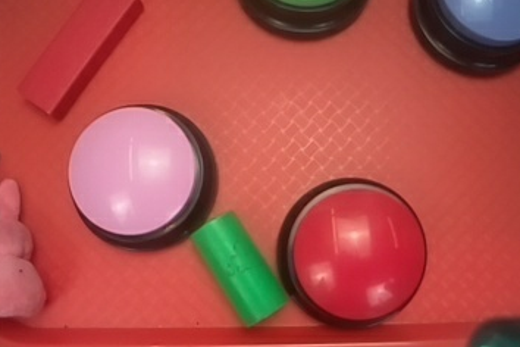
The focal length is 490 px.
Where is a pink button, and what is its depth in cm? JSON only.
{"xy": [137, 174], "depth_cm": 26.2}
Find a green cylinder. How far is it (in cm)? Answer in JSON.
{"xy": [238, 266], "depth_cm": 26.3}
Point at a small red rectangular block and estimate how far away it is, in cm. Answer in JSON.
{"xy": [81, 46], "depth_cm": 28.9}
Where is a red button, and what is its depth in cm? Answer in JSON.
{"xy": [354, 249], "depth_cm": 26.0}
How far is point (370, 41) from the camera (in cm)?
30.7
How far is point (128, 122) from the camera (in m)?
0.27
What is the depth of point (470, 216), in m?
0.30
